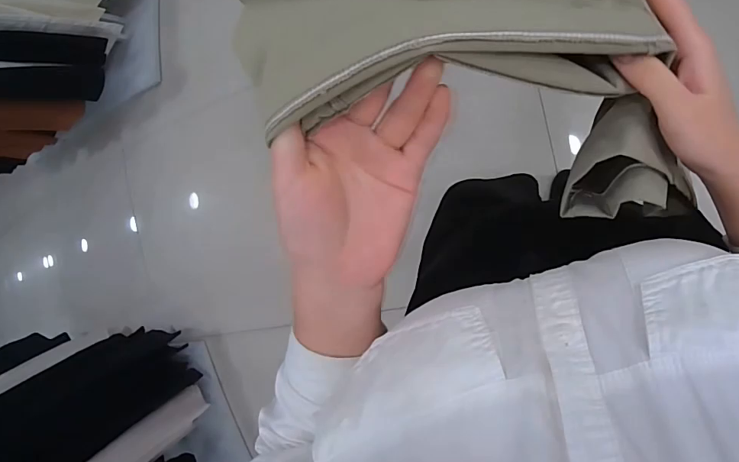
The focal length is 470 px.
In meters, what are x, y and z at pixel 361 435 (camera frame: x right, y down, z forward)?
(-0.007, 0.090, 0.197)

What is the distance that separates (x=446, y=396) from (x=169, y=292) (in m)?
2.166

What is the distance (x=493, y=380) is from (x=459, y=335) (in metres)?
0.024

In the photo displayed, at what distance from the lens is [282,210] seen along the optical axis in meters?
0.236

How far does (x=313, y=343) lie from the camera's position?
0.286m

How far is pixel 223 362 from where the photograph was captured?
186.6 cm

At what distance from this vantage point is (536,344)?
0.189 metres

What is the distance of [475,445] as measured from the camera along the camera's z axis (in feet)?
0.547

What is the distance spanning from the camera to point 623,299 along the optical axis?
0.183 meters

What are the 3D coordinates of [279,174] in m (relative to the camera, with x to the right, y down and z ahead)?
(-0.046, -0.028, 0.231)

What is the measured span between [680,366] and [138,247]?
232.6 cm

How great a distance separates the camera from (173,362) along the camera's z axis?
1.644 metres

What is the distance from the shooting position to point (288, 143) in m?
0.227

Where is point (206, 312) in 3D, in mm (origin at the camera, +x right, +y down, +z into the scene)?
(-715, 338, 1916)

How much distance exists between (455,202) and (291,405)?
525 millimetres

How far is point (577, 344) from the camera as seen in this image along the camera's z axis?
0.187m
